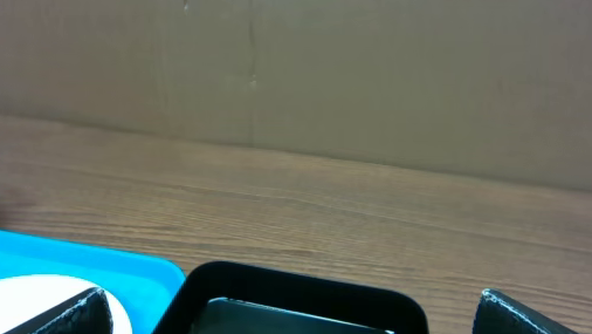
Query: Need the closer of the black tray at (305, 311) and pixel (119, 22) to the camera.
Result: black tray at (305, 311)
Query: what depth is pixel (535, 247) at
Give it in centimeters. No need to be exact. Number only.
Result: 44
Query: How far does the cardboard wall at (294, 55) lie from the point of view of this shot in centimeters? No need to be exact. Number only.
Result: 57
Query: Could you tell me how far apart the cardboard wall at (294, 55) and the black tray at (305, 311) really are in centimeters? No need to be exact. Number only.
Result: 38
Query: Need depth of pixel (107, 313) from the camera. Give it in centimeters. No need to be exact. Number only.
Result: 9
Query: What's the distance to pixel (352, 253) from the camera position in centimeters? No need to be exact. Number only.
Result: 41
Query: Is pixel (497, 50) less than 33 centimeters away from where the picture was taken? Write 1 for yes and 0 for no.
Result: 0
